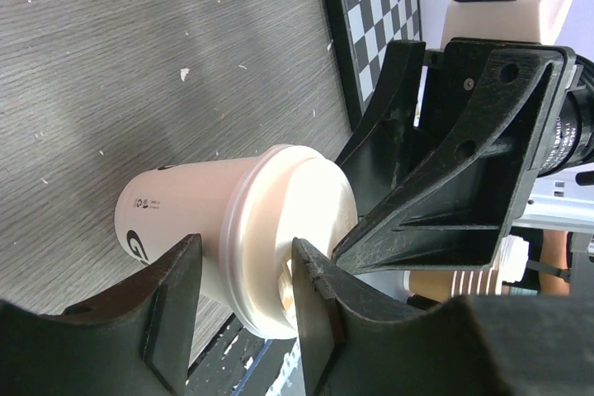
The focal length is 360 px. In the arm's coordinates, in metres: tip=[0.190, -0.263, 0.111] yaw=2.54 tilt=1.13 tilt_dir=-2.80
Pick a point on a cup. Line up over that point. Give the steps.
Cup: pixel (273, 197)
Spot straight below the gripper: (151, 229)
Offset right in the picture ≈ 0.000 m
Offset up in the picture ≈ 0.019 m
Picture right, in the arm's axes = (cos(yaw), sin(yaw)) = (cos(2.54), sin(2.54)) = (-0.824, 0.566)
Picture up, in the arm's axes = (-sin(yaw), cos(yaw)) = (-0.566, -0.824)
Move = offset right × picture right + offset up × picture up = 0.000 × (-0.824, 0.566) + 0.019 × (-0.566, -0.824) = (-0.011, -0.016) m
Goal = tip + move = (0.190, -0.263) + (-0.011, -0.016) = (0.179, -0.279) m
Distance to move = √((-0.011)² + (-0.016)²) = 0.019 m
Lined up before the move (within 0.02 m)? 0.019 < 0.02, so yes
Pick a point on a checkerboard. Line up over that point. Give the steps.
Checkerboard: pixel (378, 21)
Spot straight below the gripper: (151, 229)
Offset right in the picture ≈ 0.357 m
Offset up in the picture ≈ 0.233 m
Picture right, in the arm's axes = (cos(yaw), sin(yaw)) = (cos(2.54), sin(2.54)) = (-0.824, 0.566)
Picture up, in the arm's axes = (-sin(yaw), cos(yaw)) = (-0.566, -0.824)
Move = offset right × picture right + offset up × picture up = 0.357 × (-0.824, 0.566) + 0.233 × (-0.566, -0.824) = (-0.426, 0.010) m
Goal = tip + move = (0.190, -0.263) + (-0.426, 0.010) = (-0.236, -0.253) m
Distance to move = √((-0.426)² + 0.010²) = 0.426 m
Lined up before the move (within 0.02 m)? 0.426 ≥ 0.02, so no
